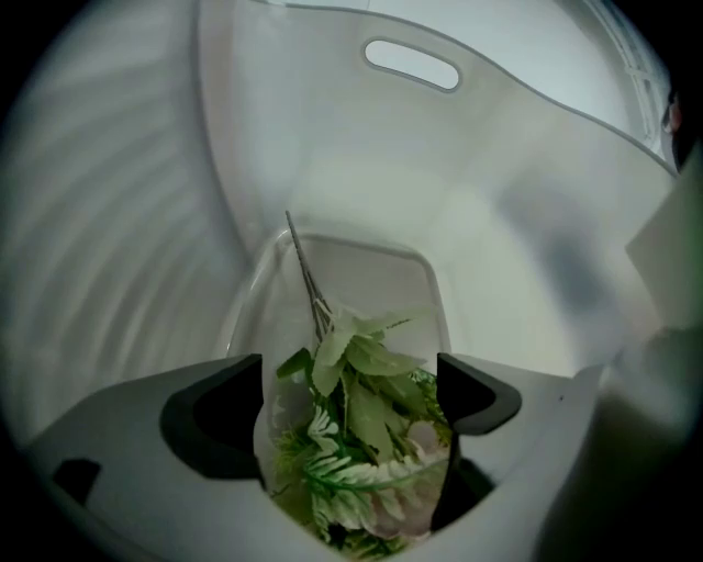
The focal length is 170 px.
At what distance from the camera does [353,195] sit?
0.852 ft
